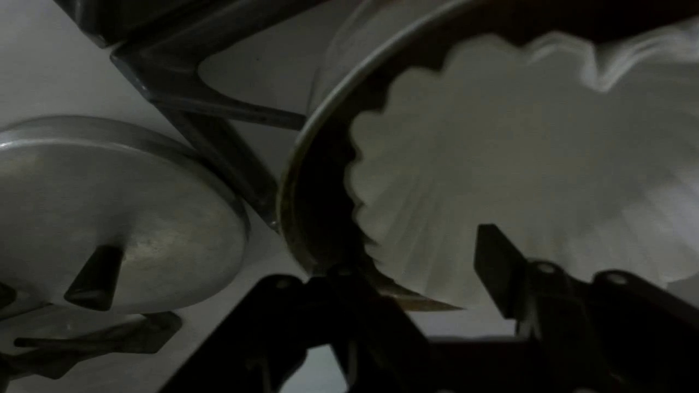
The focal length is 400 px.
The estimated distance from the grey lid at (175,213) to the surface at (119,328) is 21.3 centimeters.
The surface at (91,316) and the surface at (80,79) sit about 24.8 centimeters from each other.
When the surface at (629,190) and the grey lid at (175,213) are compared by camera distance, the farther is the grey lid at (175,213).
The nearer to the camera, of the surface at (91,316) and the surface at (80,279), is the surface at (80,279).
